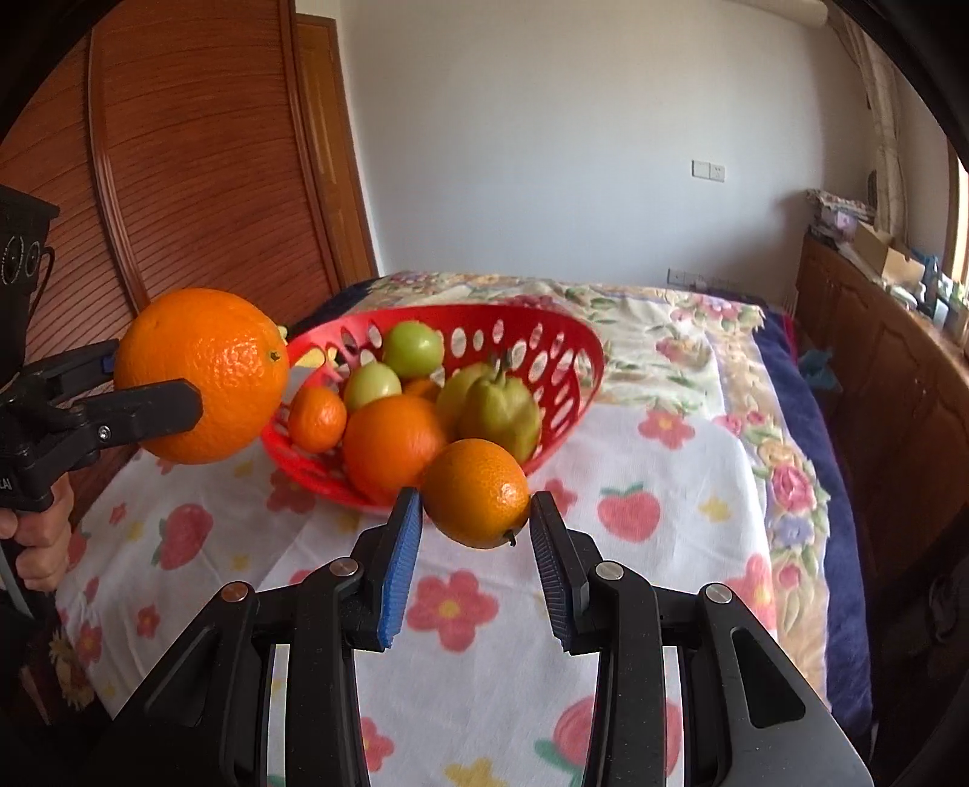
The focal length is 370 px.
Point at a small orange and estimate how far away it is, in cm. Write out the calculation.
Pixel: (476, 494)
Edges: (432, 461), (522, 528)
Size in pixels = √((522 - 432)² + (528 - 461)²) = 112 px
Physical size ≈ 3.6 cm
Distance = focal length × physical size / size in pixels = 370 × 3.6 / 112 = 11.9 cm
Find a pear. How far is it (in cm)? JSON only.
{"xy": [505, 412], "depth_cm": 22.5}
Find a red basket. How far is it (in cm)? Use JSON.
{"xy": [562, 345], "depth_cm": 28.6}
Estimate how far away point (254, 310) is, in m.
0.13
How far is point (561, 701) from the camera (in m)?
0.15
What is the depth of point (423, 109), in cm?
157.1
